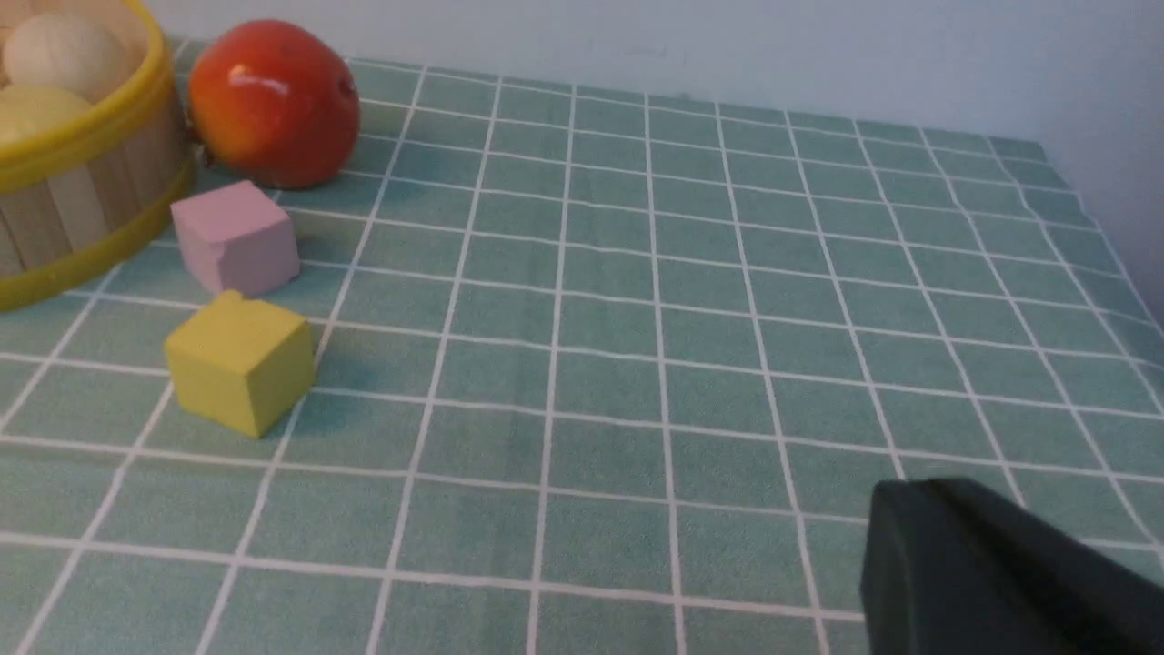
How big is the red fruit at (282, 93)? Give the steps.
Real size ≈ 7.3 cm
Endpoints: (233, 168), (319, 39)
Size in pixels = √((319 - 233)² + (168 - 39)²) = 155 px
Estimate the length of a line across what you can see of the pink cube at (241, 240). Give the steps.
Real size ≈ 5.0 cm
Endpoints: (182, 258), (291, 226)
Size in pixels = √((291 - 182)² + (258 - 226)²) = 114 px
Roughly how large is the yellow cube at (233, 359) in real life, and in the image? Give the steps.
Real size ≈ 5.1 cm
Endpoints: (171, 334), (307, 389)
Size in pixels = √((307 - 171)² + (389 - 334)²) = 147 px
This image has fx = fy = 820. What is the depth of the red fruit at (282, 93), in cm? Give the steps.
Distance = focal length × real size / size in pixels = 820 × 7.3 / 155 = 38.6 cm
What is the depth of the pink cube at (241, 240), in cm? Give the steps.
Distance = focal length × real size / size in pixels = 820 × 5.0 / 114 = 36.0 cm
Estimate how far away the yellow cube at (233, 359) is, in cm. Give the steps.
Distance = focal length × real size / size in pixels = 820 × 5.1 / 147 = 28.4 cm
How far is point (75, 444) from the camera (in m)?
0.293
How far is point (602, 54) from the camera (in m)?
0.540
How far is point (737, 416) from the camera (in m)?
0.346
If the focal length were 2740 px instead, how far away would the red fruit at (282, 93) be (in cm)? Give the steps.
Distance = focal length × real size / size in pixels = 2740 × 7.3 / 155 = 129.0 cm
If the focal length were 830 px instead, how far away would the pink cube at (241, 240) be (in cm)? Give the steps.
Distance = focal length × real size / size in pixels = 830 × 5.0 / 114 = 36.4 cm
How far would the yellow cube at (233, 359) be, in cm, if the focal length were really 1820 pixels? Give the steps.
Distance = focal length × real size / size in pixels = 1820 × 5.1 / 147 = 63.1 cm
